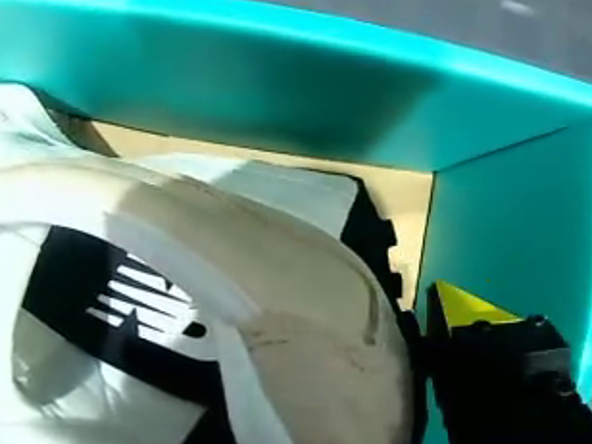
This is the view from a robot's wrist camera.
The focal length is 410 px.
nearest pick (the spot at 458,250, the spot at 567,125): spot at 567,125
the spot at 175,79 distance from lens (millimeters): 118
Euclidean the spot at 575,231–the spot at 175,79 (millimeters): 125
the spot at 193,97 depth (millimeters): 132
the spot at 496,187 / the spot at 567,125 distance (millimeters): 46
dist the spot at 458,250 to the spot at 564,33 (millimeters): 194
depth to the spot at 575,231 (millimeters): 91
